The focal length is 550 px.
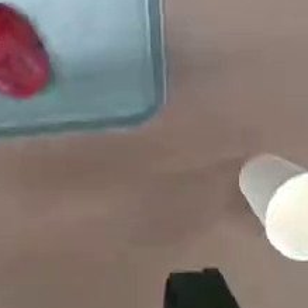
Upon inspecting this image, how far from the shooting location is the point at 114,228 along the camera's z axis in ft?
1.88

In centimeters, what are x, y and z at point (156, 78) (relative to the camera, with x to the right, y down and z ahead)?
(0.2, -7.5, 53.6)

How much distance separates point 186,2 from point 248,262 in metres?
0.28

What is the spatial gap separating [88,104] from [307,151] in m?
0.23

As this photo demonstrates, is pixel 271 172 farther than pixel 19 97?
Yes

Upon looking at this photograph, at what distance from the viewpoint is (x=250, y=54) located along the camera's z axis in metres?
0.55

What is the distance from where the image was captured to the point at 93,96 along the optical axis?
0.53 m

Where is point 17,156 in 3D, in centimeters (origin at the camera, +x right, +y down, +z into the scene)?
(-13.7, 0.3, 53.4)

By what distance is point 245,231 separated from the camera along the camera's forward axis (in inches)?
23.67

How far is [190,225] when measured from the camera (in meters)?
0.59

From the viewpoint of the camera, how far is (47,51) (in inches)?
20.04

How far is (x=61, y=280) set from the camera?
57.9 cm

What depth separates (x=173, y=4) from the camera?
0.52m

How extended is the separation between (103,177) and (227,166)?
128 millimetres

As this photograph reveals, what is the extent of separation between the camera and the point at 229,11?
534 millimetres

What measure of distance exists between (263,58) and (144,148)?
0.15 meters

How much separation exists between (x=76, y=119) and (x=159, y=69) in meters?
0.10

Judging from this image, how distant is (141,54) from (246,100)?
11.9 centimetres

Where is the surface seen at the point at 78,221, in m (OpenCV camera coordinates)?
(-0.079, 0.069, 0.564)
